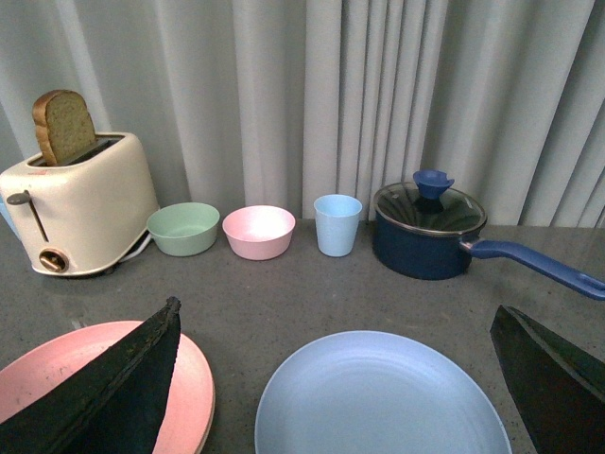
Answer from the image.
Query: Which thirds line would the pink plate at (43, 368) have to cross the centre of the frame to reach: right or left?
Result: right
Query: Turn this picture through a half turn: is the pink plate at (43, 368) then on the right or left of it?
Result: right
